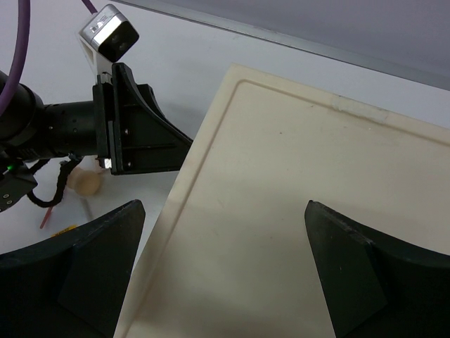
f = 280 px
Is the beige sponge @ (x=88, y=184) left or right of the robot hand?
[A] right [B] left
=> B
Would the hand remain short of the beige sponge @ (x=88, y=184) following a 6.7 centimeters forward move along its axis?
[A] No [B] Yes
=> B
